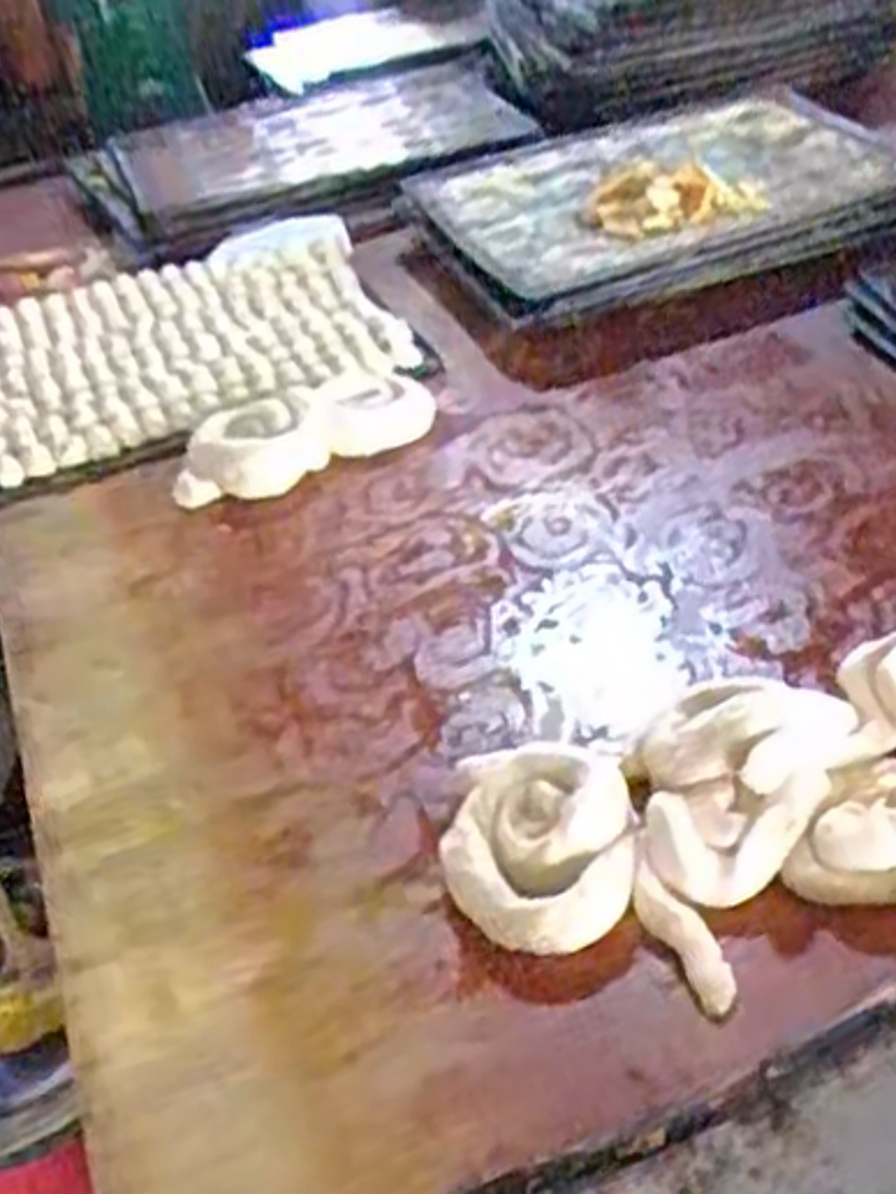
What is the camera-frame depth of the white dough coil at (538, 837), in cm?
76.3
